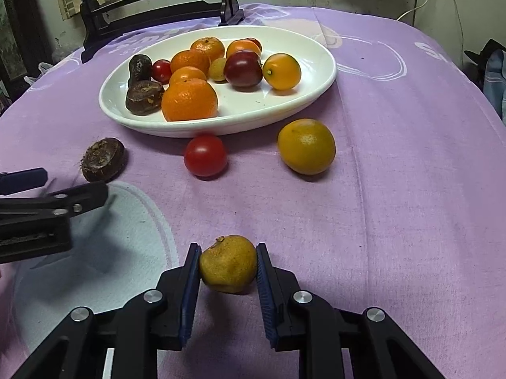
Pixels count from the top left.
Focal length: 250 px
Is the white plate farther from the camera than the small red tomato near <206, 155>, or is it the other way around?
the white plate

Teleop here, how wide is the small red tomato near <206, 155> so I can set the jaws? Write numbers in words.
three centimetres

Distance of the white plate near <237, 105> relative to the small red tomato near <206, 155>? Write numbers in words.
eight centimetres

